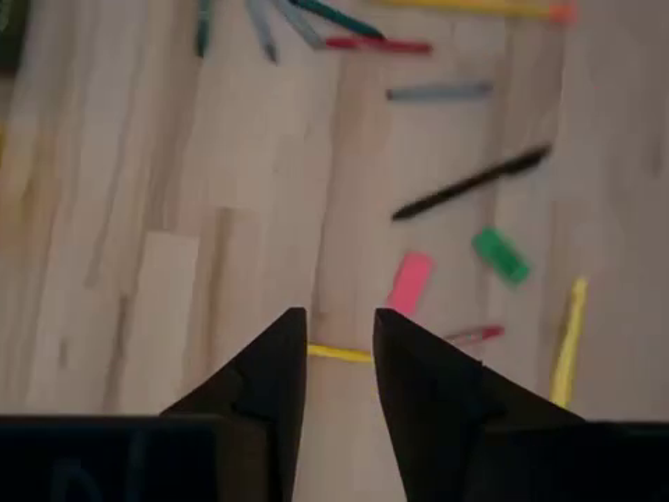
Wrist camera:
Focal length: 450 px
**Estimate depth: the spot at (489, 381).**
7.0 centimetres

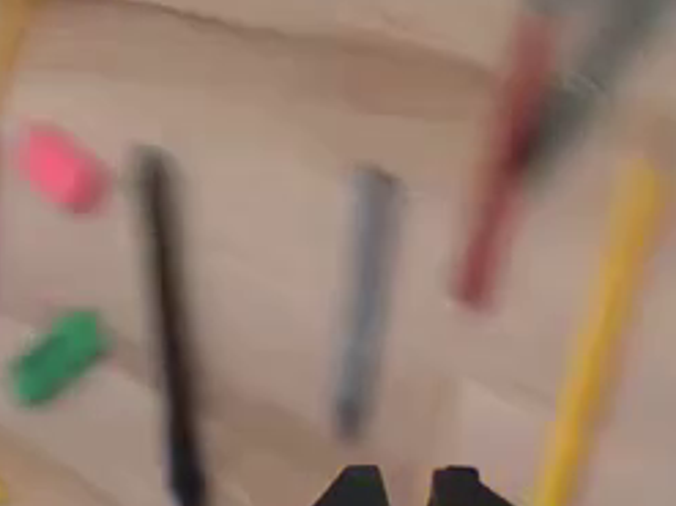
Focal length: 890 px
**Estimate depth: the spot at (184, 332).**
32.7 centimetres

